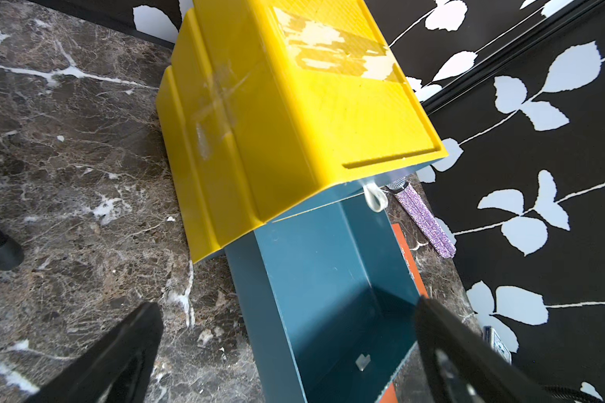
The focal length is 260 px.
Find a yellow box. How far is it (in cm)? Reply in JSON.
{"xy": [292, 112], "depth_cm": 15.1}
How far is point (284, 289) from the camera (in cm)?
26.2
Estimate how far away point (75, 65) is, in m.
0.31
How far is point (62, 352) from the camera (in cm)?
21.0
